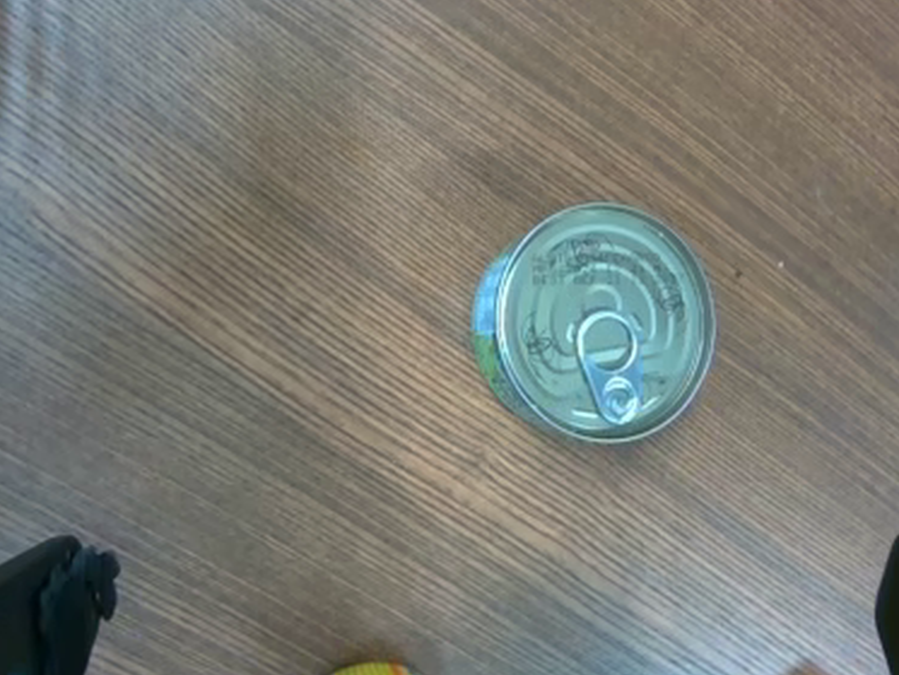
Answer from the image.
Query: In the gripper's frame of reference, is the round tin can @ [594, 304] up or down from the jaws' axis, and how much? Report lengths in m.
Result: down: 0.038 meters
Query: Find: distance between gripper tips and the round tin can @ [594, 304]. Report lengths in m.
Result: 0.161 meters
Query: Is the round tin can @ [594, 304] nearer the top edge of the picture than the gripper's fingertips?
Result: yes
